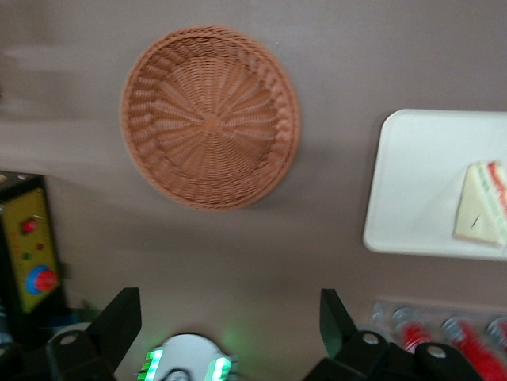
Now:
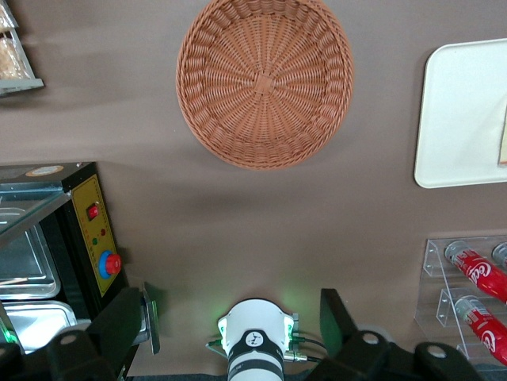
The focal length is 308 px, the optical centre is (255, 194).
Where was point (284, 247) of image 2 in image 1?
[226, 287]
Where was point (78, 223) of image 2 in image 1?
[6, 237]
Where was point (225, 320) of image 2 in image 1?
[160, 351]
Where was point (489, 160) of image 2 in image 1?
[443, 231]
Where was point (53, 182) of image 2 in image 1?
out of view
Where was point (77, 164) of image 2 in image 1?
[20, 176]
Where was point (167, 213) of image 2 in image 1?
[110, 235]
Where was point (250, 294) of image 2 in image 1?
[189, 329]
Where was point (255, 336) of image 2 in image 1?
[180, 377]
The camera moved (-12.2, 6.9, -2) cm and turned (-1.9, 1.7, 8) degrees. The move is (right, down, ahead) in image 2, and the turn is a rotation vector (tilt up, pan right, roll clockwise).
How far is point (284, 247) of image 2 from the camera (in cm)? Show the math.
In image 1: (226, 287)
Lens distortion: small
With the camera's turn undone = (226, 287) rotated by (1.9, -1.7, -8) degrees = (230, 280)
Disparity in x = 230 − 284 = -54 px
Pixels from centre = 230 − 255 = -25 px
Depth = (focal length × move right − pixels from centre × move ahead) / disparity = (308 × (-12.2) − (-25) × (-2)) / (-54) = (-3757.6 − 50) / (-54) = -3807.6 / (-54) = 70.5 cm
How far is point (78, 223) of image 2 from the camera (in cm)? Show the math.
In image 1: (6, 237)
Lens distortion: small
With the camera's turn undone = (6, 237) rotated by (1.9, -1.7, -8) degrees = (0, 263)
Disparity in x = 0 − 78 = -78 px
Pixels from centre = 0 − 255 = -255 px
Depth = (focal length × move right − pixels from centre × move ahead) / disparity = (308 × (-12.2) − (-255) × (-2)) / (-78) = (-3757.6 − 510) / (-78) = -4267.6 / (-78) = 54.7 cm
